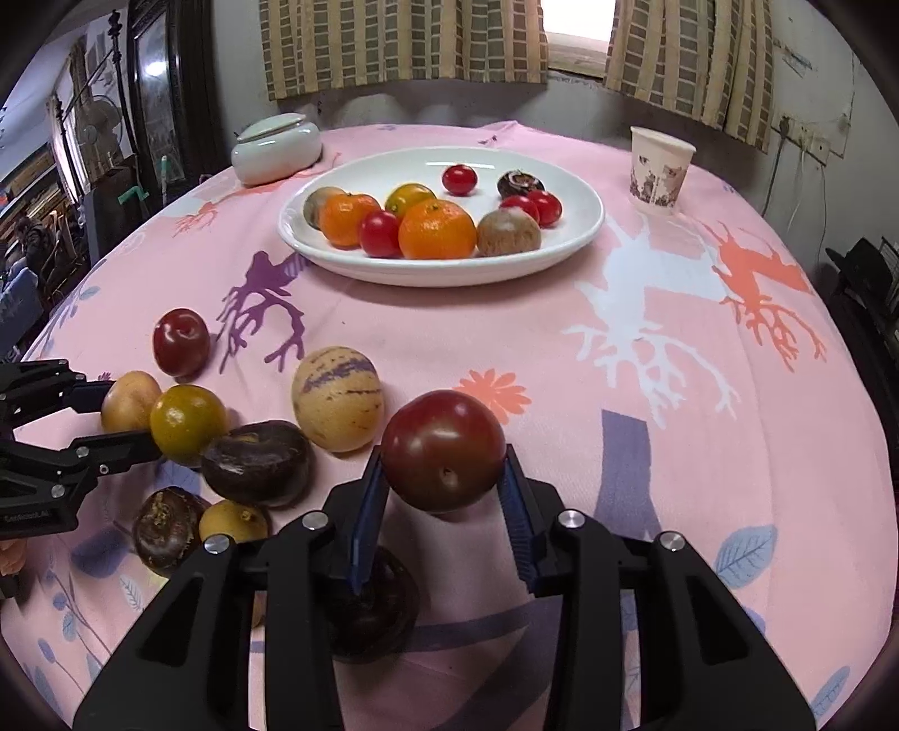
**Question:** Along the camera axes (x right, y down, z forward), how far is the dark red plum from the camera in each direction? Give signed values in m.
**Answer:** [0.000, 0.024, 0.097]

